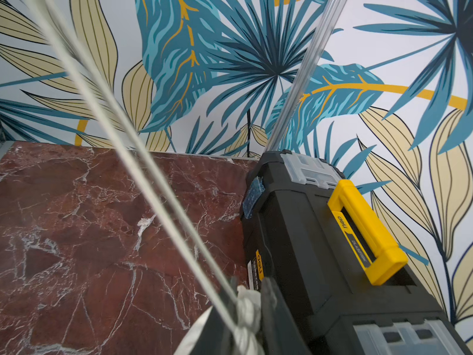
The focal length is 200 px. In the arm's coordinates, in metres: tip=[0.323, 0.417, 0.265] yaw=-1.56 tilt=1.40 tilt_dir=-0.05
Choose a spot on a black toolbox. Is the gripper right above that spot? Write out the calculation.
Black toolbox: at (307, 245)
Where the gripper would land: (249, 288)
Error right in the image ~ 0.110 m
Error up in the image ~ 0.106 m
Image right, in the arm's axes = (cos(yaw), sin(yaw)) = (cos(-1.56), sin(-1.56)) = (0.011, -1.000)
Image up, in the arm's axes = (-sin(yaw), cos(yaw)) = (1.000, 0.011)
Move = error right * image right + error up * image up = 0.110 * (0.011, -1.000) + 0.106 * (1.000, 0.011) = (0.107, -0.109) m
Goal = tip + move = (0.323, 0.417) + (0.107, -0.109) = (0.430, 0.308) m
Length of the move = sqrt(0.107**2 + (-0.109)**2) = 0.153 m
Lined up (within 0.02 m)? 0.153 >= 0.02, so no
